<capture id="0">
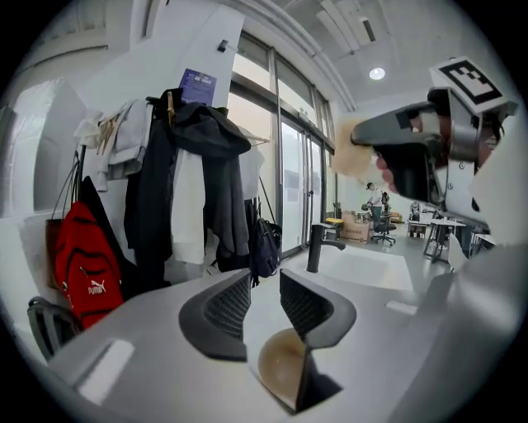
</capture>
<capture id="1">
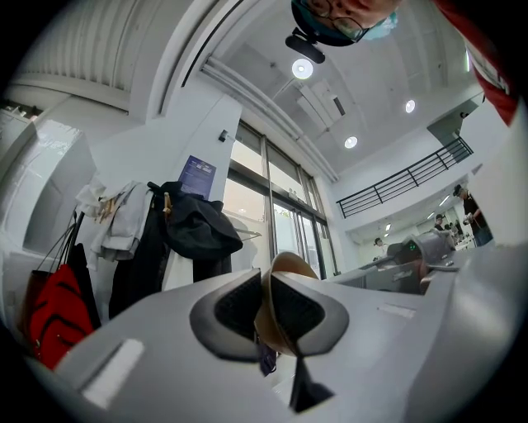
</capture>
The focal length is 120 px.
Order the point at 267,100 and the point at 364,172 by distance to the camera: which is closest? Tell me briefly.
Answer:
The point at 267,100, it seems.
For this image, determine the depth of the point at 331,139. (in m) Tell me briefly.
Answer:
That's 4.03 meters.
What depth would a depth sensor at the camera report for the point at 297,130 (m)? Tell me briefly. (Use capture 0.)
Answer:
It's roughly 2.15 meters from the lens.
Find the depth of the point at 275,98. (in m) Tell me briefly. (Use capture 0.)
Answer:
About 1.63 meters from the camera.
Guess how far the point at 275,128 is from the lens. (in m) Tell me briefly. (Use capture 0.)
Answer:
It's about 1.73 meters away.
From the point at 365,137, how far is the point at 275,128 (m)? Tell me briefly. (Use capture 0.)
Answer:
~2.00 meters
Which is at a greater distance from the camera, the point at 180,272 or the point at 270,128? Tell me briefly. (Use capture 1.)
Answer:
Farther: the point at 270,128
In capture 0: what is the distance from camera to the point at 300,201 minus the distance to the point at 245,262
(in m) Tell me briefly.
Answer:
Around 1.55 meters deeper.
